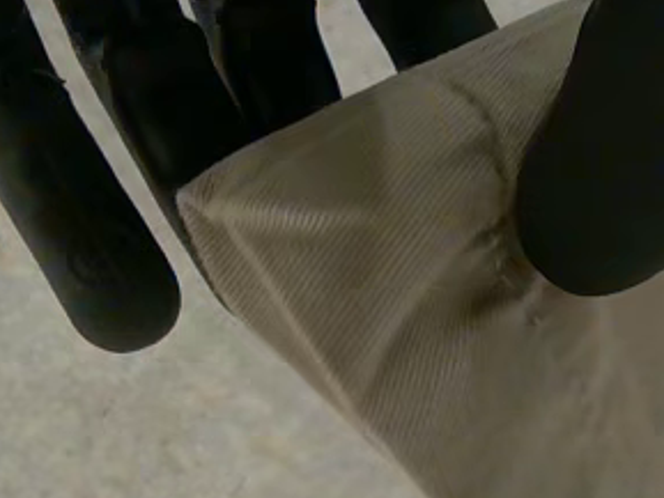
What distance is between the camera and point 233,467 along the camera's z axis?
27.64 inches

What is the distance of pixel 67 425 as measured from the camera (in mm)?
668

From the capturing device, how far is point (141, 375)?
68.9 cm

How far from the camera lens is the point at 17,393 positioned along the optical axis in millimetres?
660

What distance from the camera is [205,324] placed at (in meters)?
0.709

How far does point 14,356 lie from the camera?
663 mm

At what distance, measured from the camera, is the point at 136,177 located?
27.83 inches

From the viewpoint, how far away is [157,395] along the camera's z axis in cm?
69.1

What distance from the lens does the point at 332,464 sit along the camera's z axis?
2.385ft
